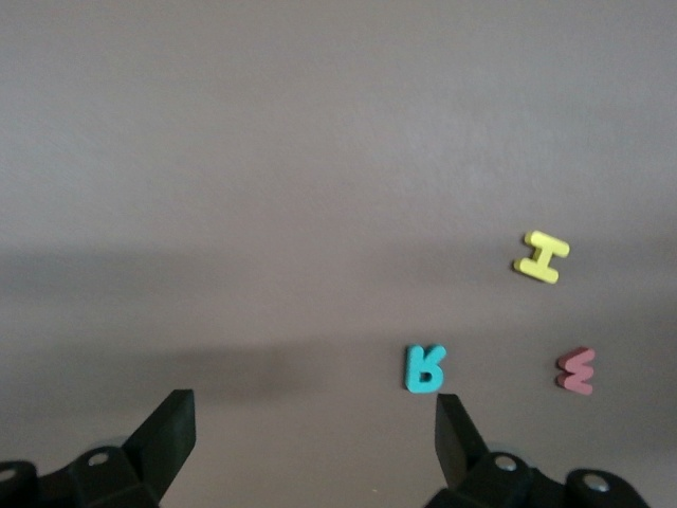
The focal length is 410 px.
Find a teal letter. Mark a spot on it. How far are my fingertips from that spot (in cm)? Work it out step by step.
Where the fingertips would meet: pixel (316, 413), depth: about 16.4 cm
Teal letter: pixel (424, 376), depth: about 29.0 cm
Ahead = object depth - fingertip depth = 29.0 - 16.4 = 12.6 cm
Right of the fingertips: about 6.9 cm
Down from the fingertips: about 2.1 cm
Straight-line distance = sqrt(ahead^2 + right^2 + down^2) = sqrt(12.6^2 + 6.9^2 + 2.1^2) = 14.5 cm
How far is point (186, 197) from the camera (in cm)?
25.6
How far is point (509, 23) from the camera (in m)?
0.269
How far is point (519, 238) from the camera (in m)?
0.289
